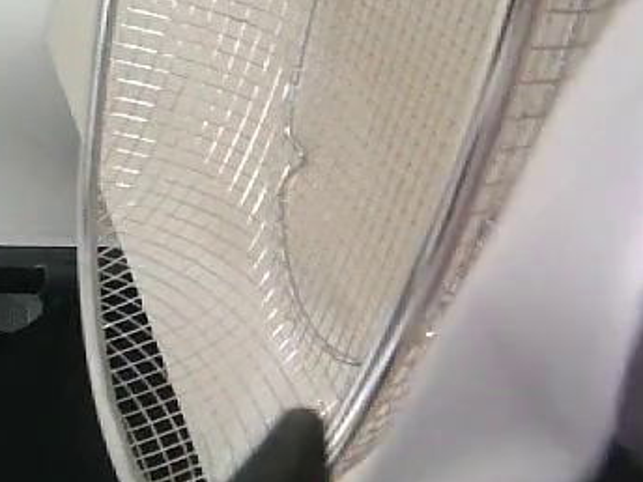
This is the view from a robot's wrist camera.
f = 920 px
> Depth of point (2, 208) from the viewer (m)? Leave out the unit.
0.744
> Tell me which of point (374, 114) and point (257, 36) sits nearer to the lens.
point (374, 114)
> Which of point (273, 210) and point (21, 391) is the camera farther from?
point (21, 391)
